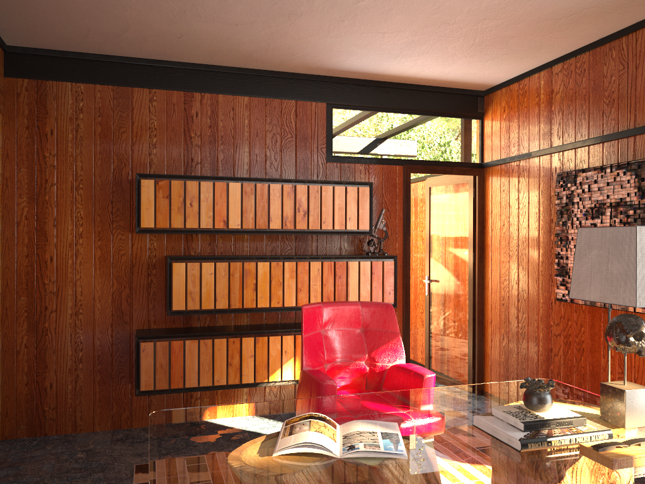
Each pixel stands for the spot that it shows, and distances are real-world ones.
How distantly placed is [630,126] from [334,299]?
2.18 metres

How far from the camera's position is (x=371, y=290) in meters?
4.09

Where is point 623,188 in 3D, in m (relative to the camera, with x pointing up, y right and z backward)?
(0.31, 1.76, -3.27)

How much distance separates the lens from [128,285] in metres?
3.89

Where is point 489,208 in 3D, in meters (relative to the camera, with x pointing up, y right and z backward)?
(0.28, 1.39, -4.65)

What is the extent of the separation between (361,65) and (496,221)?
1.66 m

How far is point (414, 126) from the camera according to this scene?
4556 mm

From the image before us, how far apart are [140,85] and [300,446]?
300 cm

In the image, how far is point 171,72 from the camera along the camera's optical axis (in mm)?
3961

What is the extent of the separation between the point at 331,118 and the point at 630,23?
2.06m

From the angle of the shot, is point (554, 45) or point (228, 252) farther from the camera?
point (228, 252)

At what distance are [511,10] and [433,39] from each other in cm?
56

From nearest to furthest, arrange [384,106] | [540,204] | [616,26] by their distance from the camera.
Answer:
[616,26] → [540,204] → [384,106]

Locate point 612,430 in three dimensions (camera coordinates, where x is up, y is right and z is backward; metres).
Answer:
(-0.68, 1.04, -2.00)

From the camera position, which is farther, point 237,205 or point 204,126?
point 204,126

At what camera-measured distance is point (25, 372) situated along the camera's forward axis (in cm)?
370

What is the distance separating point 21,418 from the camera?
3.69m

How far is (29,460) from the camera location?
3.31 meters

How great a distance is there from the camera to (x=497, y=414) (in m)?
2.02

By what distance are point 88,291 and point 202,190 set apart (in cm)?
105

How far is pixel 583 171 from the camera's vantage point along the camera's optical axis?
3555 mm

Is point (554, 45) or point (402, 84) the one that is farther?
point (402, 84)

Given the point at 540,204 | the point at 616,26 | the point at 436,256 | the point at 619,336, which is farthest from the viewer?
the point at 436,256
